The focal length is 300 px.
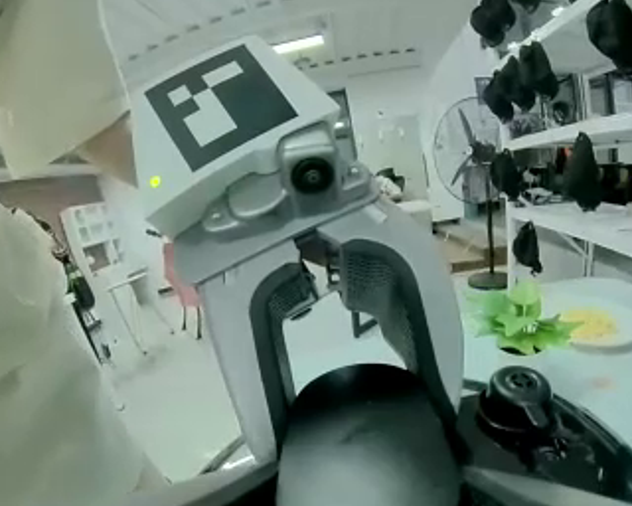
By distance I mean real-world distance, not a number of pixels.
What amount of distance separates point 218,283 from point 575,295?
532mm

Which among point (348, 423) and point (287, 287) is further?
point (287, 287)

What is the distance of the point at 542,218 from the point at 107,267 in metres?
5.740

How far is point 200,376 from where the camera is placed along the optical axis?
187.3 centimetres

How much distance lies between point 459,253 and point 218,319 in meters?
3.132

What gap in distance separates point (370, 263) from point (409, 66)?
16.440 ft

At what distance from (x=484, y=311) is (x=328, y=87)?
15.947 ft

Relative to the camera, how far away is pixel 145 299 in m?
4.524

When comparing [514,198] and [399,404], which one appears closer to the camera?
[399,404]

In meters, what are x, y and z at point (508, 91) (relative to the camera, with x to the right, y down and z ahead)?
(0.840, -0.799, 1.188)

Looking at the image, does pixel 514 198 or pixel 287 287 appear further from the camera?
pixel 514 198

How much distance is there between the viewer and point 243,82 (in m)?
0.138

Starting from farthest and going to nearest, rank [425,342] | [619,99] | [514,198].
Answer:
[619,99]
[514,198]
[425,342]

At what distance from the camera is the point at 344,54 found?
4123mm

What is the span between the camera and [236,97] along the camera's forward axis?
13.6cm

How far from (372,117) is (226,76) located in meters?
4.598

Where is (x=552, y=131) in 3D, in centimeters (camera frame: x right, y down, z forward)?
(92.4, -55.7, 100.0)

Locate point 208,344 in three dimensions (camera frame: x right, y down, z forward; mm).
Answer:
(-902, 717, 2366)

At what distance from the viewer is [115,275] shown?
4.526m

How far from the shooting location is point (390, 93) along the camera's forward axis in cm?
420.2

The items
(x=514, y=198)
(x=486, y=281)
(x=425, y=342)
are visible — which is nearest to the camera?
(x=425, y=342)

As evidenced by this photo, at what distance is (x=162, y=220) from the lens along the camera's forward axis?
0.430ft

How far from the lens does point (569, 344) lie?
27.6 centimetres
